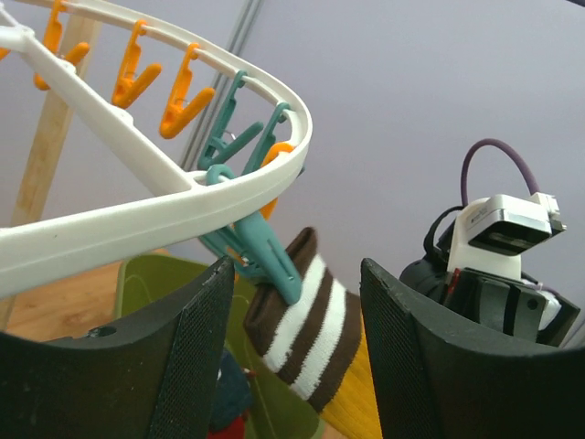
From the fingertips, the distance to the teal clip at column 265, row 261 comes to 0.035 m.
